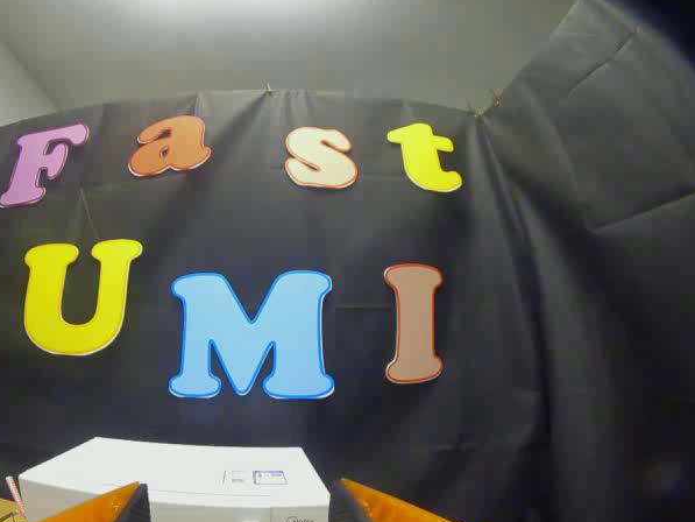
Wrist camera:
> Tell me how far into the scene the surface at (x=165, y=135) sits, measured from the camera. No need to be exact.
93 centimetres
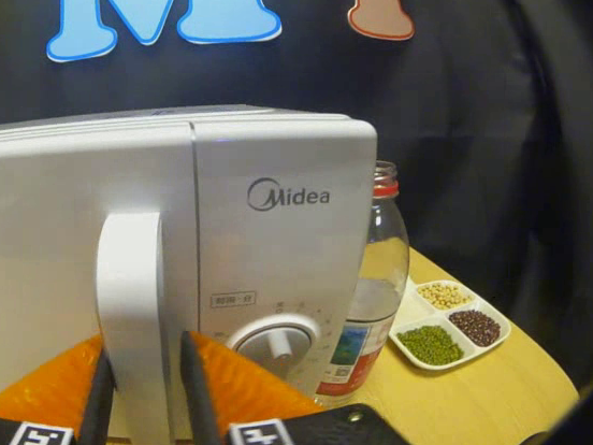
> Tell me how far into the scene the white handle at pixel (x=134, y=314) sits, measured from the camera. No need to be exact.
10 centimetres
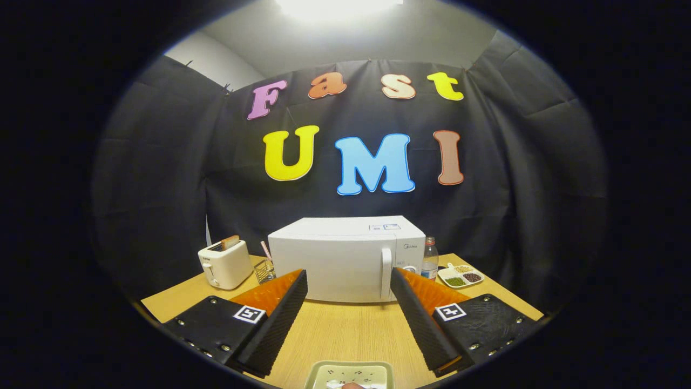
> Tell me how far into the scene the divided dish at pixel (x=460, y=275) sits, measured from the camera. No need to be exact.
47 centimetres
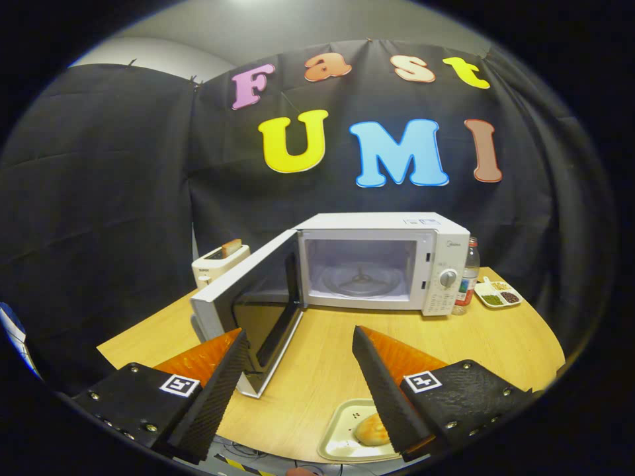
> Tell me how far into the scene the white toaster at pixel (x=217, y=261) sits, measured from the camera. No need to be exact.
53 centimetres
